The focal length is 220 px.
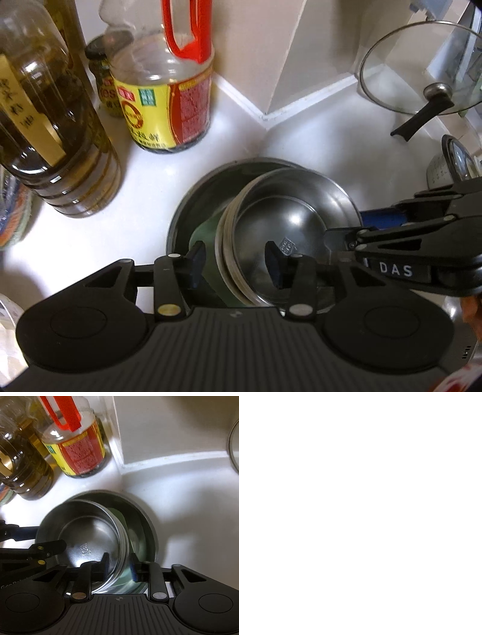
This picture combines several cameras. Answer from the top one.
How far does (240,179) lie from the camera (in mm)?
250

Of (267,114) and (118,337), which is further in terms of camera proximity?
(267,114)

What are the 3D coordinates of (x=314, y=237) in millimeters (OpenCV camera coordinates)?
(67, 38, 182)

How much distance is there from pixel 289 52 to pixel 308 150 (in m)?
0.167

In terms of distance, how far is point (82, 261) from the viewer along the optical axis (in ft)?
0.687

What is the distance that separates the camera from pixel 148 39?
5.79 inches

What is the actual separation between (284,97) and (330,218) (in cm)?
15.1

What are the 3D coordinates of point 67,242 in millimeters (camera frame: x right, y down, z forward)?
(-208, 62, 214)

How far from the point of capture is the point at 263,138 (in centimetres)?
26.6

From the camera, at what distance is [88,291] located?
0.061 metres

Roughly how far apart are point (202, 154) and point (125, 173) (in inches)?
4.05

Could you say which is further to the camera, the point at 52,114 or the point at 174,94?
the point at 174,94

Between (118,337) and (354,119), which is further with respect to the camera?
(354,119)

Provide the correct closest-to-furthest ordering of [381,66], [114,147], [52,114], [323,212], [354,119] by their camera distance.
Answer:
[52,114], [323,212], [114,147], [354,119], [381,66]

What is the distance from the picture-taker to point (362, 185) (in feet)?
1.012

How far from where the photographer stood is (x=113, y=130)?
0.284 meters

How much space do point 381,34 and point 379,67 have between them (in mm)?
187

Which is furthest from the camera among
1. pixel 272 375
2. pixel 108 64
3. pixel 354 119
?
pixel 354 119

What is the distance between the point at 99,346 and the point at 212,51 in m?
0.237

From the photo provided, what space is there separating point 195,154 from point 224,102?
0.080 m

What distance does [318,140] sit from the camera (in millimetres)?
329

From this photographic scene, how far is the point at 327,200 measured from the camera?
7.12 inches

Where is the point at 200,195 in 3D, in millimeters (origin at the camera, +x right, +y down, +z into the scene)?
(-37, 4, 231)
